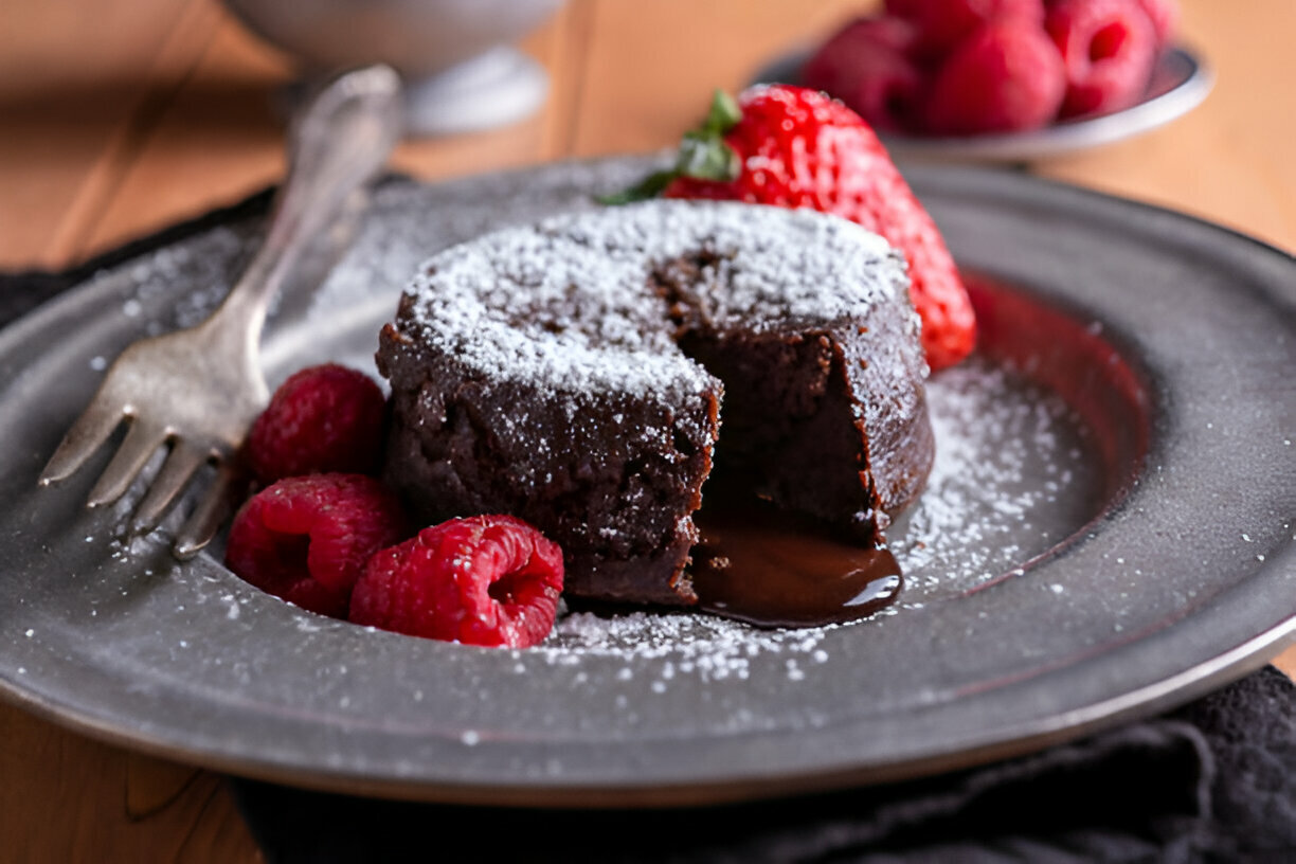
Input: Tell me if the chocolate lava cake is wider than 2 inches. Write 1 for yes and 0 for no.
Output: 1
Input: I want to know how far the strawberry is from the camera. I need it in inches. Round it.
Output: 12 inches
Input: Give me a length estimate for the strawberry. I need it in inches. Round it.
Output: 2 inches
